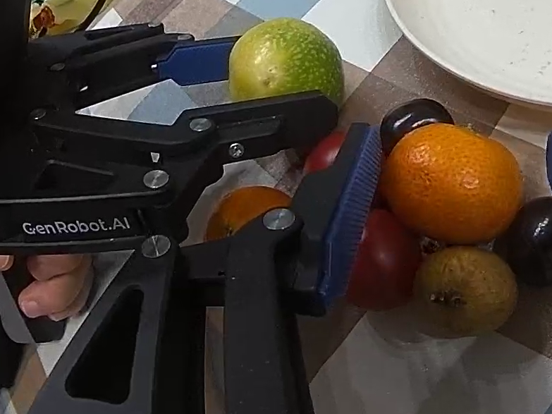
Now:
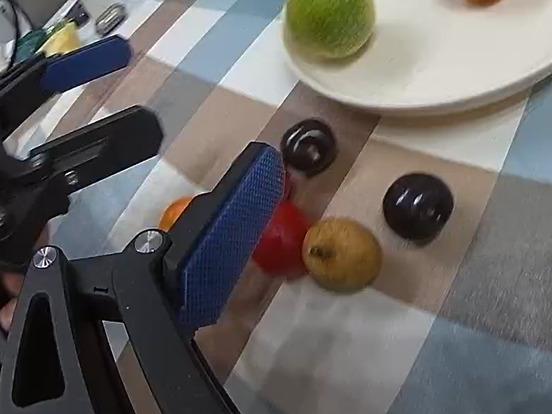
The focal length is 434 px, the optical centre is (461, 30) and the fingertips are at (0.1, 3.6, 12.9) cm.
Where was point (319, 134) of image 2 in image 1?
[434, 122]
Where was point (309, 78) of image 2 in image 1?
[418, 42]
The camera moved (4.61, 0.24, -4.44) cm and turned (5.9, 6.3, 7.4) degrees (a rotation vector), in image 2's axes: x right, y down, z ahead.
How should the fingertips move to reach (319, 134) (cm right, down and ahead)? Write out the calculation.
Same point in image 1: (434, 122)
Lens distortion: too large to triangulate
Estimated depth ≈ 19.2 cm
Right of the camera ≈ -6.7 cm
Down from the camera ≈ 4.9 cm
From the fingertips = (right, down, depth) - fingertips = (-6.7, 4.9, 19.2) - (0.1, 3.6, 12.9) = (-6.8, 1.3, 6.3) cm
Between the fingers? no
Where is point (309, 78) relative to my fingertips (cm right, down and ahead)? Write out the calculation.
Same point in image 1: (418, 42)
Lens distortion: too large to triangulate
Estimated depth ≈ 20.9 cm
Right of the camera ≈ -7.7 cm
Down from the camera ≈ 2.4 cm
From the fingertips = (right, down, depth) - fingertips = (-7.7, 2.4, 20.9) - (0.1, 3.6, 12.9) = (-7.8, -1.2, 8.0) cm
Between the fingers? no
